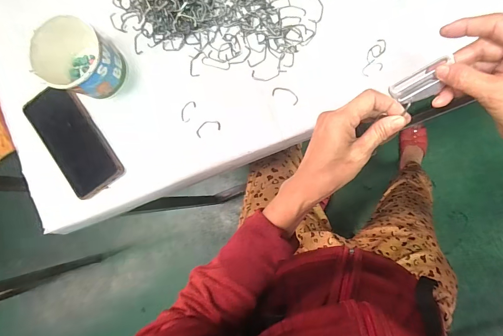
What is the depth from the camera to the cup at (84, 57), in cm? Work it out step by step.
Opposite edges: (29, 61), (125, 61)
True size across the line of sight ≈ 13.0 cm
Size in pixels = 125 - 29 = 96 px
Focal length ≈ 310 px
Distance = focal length × true size / size in pixels = 310 × 13.0 / 96 = 42.0 cm
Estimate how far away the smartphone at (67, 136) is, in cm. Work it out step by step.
Opposite edges: (42, 91), (105, 188)
True size across the line of sight ≈ 16.6 cm
Size in pixels = √((105 - 42)² + (188 - 91)²) = 116 px
Distance = focal length × true size / size in pixels = 310 × 16.6 / 116 = 44.4 cm
